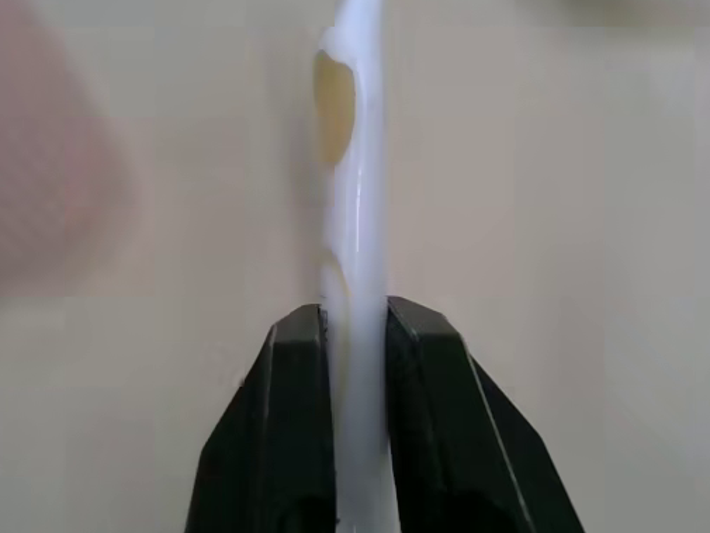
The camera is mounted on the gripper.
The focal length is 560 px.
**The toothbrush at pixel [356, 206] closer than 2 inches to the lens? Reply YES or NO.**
NO

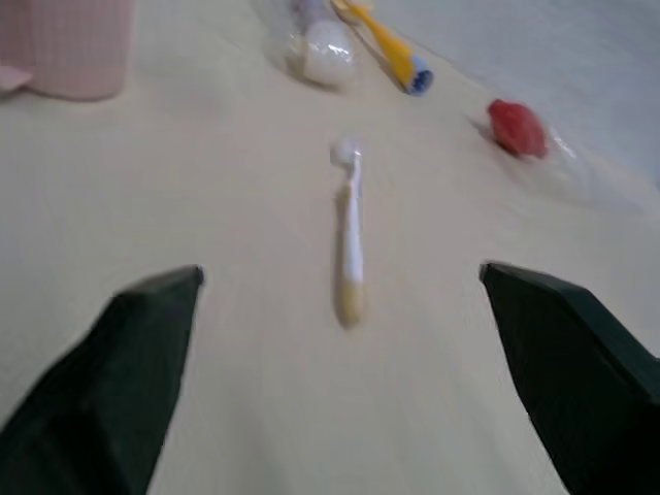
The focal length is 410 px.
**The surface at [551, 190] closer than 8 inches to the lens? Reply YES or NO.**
NO

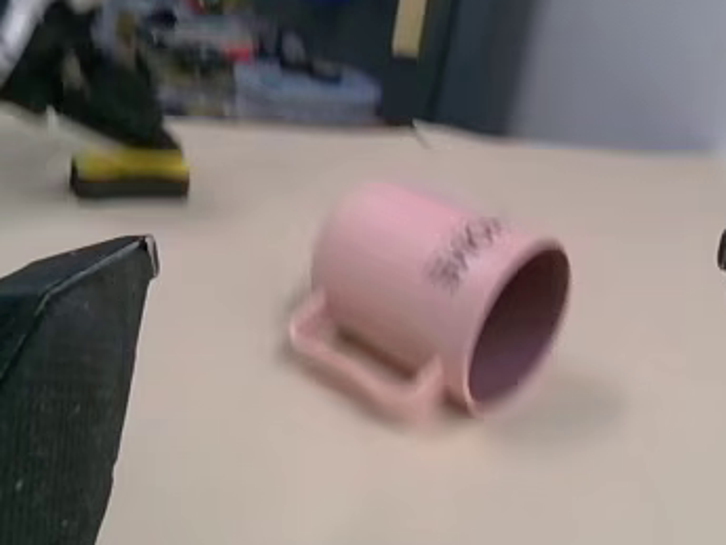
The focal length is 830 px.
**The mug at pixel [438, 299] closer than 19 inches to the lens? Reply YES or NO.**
YES

